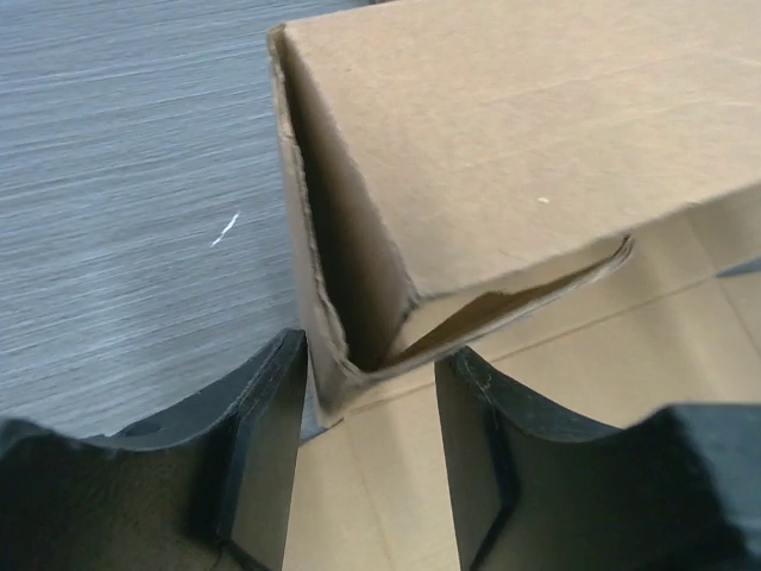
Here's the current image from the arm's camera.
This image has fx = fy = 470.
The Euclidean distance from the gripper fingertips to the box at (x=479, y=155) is 8.4 cm.
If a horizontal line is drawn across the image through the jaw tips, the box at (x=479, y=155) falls above it.
